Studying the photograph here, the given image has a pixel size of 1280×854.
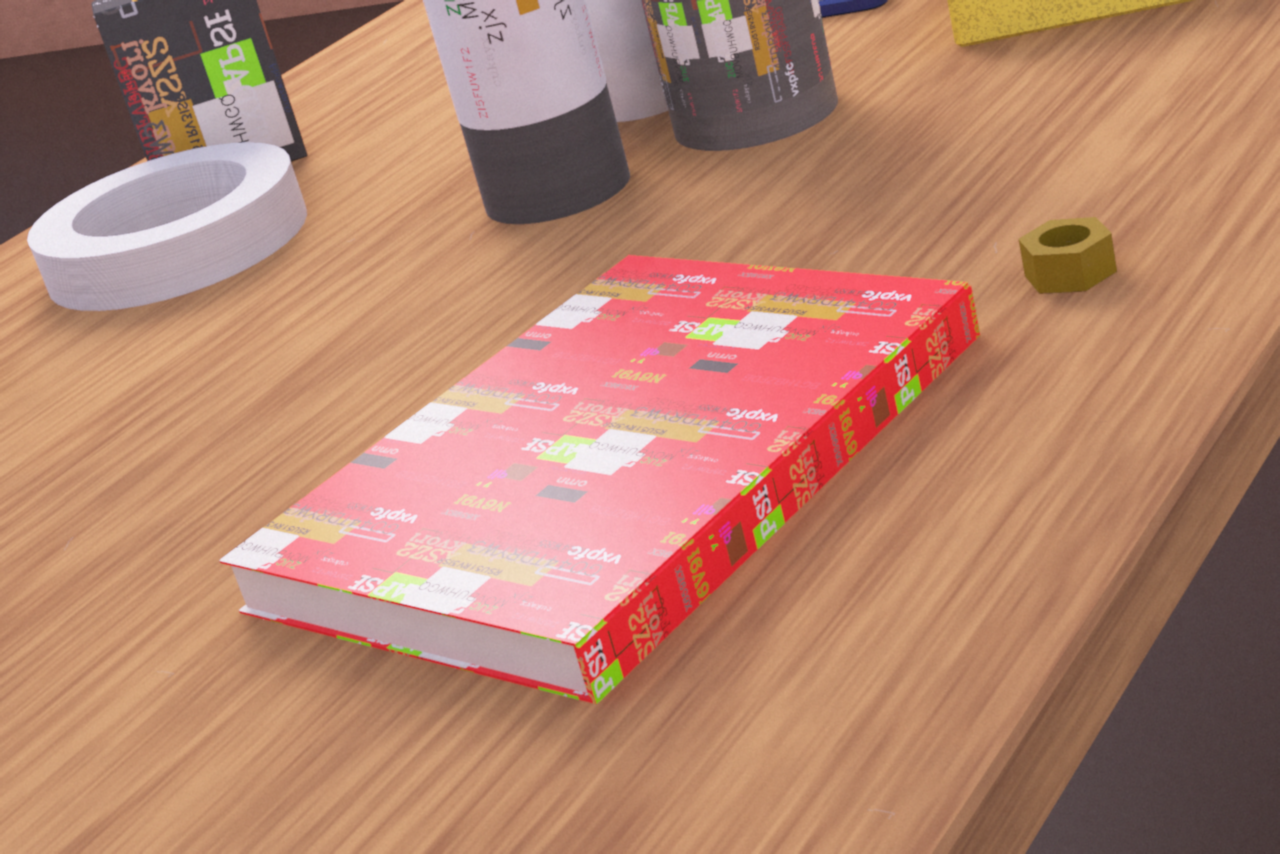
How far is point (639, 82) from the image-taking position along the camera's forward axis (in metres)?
0.89

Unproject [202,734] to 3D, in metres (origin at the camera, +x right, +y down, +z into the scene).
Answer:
(-0.114, 0.080, 0.550)

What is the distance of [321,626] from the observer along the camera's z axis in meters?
0.58

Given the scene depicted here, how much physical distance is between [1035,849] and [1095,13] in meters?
0.73

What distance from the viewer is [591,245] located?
0.79 metres

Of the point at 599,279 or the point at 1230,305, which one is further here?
the point at 599,279

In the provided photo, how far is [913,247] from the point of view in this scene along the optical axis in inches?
28.09

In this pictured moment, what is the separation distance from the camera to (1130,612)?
519 millimetres

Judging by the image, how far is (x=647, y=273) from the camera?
70.2cm

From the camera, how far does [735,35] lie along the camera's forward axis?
0.81 m

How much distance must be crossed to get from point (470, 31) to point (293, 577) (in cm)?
28.4

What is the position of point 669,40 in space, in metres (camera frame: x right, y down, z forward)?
(0.012, -0.152, 0.827)

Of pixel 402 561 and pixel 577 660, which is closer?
pixel 577 660

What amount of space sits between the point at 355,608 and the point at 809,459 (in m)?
0.13

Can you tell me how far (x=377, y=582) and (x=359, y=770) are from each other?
6.1 centimetres

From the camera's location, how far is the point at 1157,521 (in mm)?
532

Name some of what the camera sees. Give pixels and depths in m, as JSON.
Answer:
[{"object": "nut", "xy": [1067, 255], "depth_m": 0.649}]
